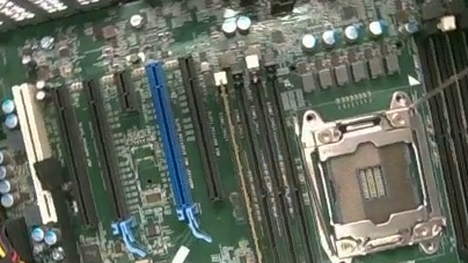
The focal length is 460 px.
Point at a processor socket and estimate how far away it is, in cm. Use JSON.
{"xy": [368, 162], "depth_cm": 28.0}
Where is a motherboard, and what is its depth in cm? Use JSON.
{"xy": [268, 119], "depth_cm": 28.0}
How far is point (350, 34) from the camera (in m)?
0.27
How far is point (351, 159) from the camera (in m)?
0.28
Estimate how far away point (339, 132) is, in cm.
28.1
